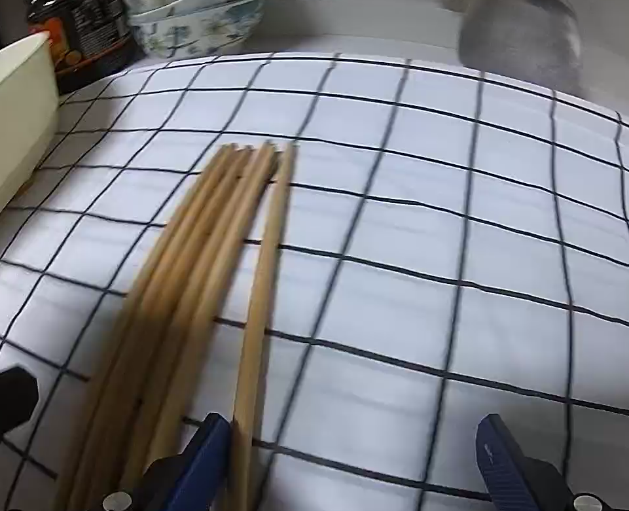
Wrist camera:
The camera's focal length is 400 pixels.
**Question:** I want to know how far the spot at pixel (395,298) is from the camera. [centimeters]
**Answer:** Roughly 14.6 cm.

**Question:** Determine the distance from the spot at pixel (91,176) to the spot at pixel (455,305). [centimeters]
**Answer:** Roughly 21.3 cm.

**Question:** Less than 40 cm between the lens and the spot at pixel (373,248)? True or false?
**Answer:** True.

